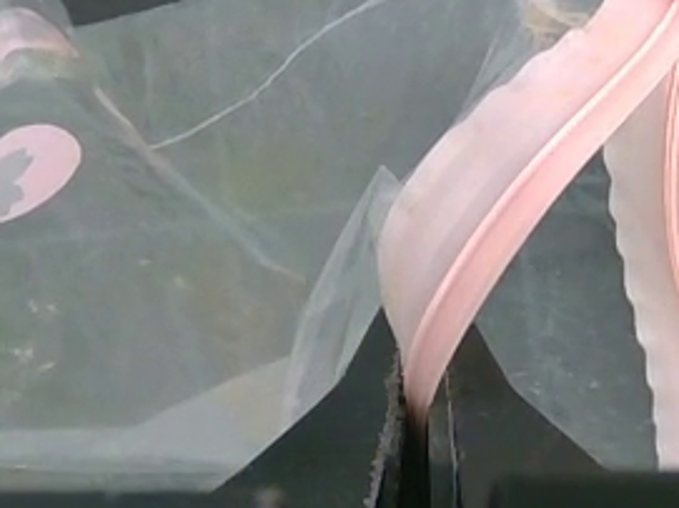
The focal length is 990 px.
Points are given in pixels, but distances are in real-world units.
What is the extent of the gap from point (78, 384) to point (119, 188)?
0.226ft

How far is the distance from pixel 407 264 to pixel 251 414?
9.31 inches

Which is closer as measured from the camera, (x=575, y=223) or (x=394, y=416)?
(x=394, y=416)

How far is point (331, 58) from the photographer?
0.37m

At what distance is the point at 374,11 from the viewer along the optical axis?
1.203 ft

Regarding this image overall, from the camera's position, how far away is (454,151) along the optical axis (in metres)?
0.12

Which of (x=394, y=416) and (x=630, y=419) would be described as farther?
(x=630, y=419)

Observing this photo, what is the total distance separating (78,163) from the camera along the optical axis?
357mm

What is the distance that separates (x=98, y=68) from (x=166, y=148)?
0.124 feet

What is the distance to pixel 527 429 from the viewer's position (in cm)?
9.5

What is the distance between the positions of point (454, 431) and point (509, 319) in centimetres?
26.5

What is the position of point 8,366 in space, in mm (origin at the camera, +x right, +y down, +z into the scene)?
(-110, 38, 346)

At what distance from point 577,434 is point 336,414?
26.7cm

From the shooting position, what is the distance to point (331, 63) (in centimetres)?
36.5

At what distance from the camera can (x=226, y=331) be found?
35.2 centimetres

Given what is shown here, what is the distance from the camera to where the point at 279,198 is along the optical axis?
0.36 m

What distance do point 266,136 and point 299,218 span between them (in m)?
0.03

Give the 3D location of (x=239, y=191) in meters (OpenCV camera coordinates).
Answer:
(-0.036, -0.023, 0.363)

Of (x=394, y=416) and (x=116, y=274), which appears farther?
(x=116, y=274)

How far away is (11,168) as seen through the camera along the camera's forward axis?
1.154 feet

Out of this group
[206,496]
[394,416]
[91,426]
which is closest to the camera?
[206,496]

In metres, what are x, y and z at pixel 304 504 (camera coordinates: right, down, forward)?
(-0.003, 0.020, 0.079)

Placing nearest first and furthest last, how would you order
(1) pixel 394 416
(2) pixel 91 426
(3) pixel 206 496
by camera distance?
(3) pixel 206 496 < (1) pixel 394 416 < (2) pixel 91 426
